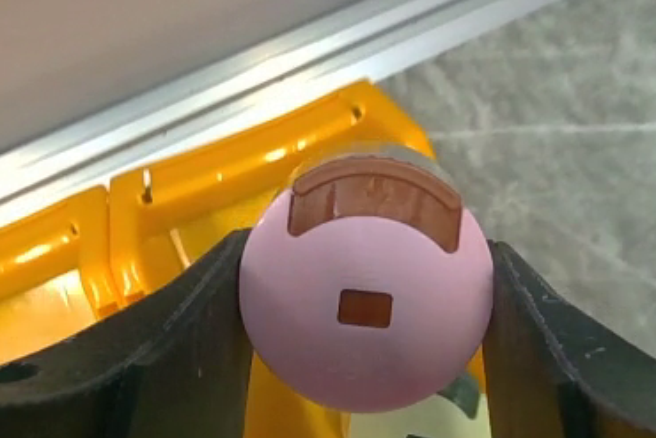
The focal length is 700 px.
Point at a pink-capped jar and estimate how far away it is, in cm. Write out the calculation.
Location: (366, 289)
Edges: (296, 178), (435, 393)
Apparent size = sqrt((435 - 296)^2 + (393 - 178)^2) = 256 px
Real size ≈ 4.7 cm
Depth = focal length * real size / apparent size = 700 * 4.7 / 256 = 12.9 cm
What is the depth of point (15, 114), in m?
0.322
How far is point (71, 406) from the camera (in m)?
0.061
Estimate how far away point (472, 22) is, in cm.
36.3
